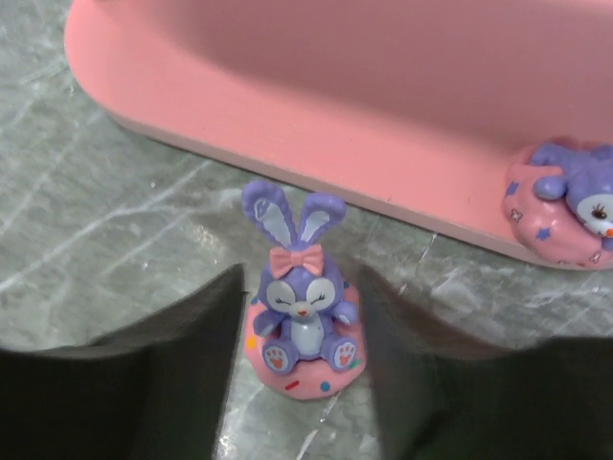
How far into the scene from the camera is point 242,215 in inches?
8.60

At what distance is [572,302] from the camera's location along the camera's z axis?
19.4 centimetres

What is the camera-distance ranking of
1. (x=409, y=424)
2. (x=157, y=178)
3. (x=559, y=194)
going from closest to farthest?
1. (x=409, y=424)
2. (x=559, y=194)
3. (x=157, y=178)

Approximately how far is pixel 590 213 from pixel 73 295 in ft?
0.817

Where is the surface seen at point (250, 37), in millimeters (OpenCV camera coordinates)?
(-38, -115, 226)

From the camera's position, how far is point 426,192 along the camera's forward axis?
18.7 cm

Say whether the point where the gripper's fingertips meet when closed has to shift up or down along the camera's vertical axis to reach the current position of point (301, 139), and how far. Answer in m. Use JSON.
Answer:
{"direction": "up", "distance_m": 0.066}

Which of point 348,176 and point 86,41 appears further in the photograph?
point 86,41

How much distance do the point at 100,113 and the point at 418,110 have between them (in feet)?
0.670

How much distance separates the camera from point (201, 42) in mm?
227

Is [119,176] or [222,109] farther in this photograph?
[119,176]

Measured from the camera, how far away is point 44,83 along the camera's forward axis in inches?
10.19

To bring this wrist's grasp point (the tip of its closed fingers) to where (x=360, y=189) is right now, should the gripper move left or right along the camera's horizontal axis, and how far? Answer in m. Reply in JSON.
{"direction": "right", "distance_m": 0.029}

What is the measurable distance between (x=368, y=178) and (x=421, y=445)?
0.462 ft

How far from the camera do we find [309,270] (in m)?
0.152

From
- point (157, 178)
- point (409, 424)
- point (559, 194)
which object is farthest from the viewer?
point (157, 178)

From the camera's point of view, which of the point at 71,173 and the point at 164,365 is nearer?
the point at 164,365

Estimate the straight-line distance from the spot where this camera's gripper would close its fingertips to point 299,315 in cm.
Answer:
1.9

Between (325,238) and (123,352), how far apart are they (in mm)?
154

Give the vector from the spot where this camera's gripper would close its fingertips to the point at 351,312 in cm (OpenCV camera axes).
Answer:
(2.1, 1.6, 0.6)

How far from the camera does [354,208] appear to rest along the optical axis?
0.712 feet

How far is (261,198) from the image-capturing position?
133mm

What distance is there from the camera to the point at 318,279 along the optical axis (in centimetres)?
15.4

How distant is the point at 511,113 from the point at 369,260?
0.104 meters

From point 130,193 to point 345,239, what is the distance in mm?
132

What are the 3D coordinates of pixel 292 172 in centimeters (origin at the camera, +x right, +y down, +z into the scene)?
(-1.1, -2.9, 19.7)

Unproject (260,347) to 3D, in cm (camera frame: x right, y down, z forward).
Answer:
(-2.3, 5.2, 16.3)
